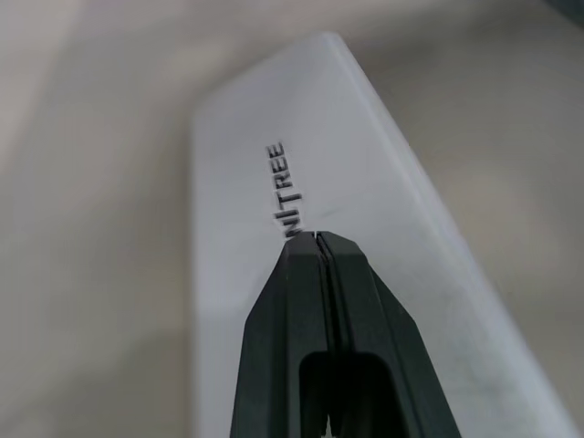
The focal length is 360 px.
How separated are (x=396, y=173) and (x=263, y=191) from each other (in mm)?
43

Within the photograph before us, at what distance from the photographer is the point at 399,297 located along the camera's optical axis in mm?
88

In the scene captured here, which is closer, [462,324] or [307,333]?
[307,333]

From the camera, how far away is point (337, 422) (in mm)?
68

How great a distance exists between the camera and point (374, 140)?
116 mm

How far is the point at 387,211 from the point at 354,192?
0.012 metres

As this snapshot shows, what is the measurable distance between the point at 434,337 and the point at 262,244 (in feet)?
0.176

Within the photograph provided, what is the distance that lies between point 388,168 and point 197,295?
0.071m

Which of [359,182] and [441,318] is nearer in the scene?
[441,318]

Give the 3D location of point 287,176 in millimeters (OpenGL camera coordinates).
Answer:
(-1, 14, -119)

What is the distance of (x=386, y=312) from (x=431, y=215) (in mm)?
45

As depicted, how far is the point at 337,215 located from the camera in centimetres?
10.5

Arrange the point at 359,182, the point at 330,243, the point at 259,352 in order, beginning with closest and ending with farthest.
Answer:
the point at 259,352, the point at 330,243, the point at 359,182

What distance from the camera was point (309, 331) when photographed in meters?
0.060

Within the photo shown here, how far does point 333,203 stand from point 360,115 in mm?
37

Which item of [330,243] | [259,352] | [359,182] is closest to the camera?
[259,352]

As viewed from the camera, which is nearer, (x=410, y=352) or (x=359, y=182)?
(x=410, y=352)

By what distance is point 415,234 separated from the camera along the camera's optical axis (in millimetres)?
96

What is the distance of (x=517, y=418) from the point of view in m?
0.073

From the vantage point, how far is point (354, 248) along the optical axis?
7.8cm

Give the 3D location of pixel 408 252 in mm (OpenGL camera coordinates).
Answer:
(31, -8, -93)

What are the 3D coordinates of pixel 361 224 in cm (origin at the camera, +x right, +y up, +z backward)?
(2.0, -0.1, -10.1)

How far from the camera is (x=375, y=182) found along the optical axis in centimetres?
10.7
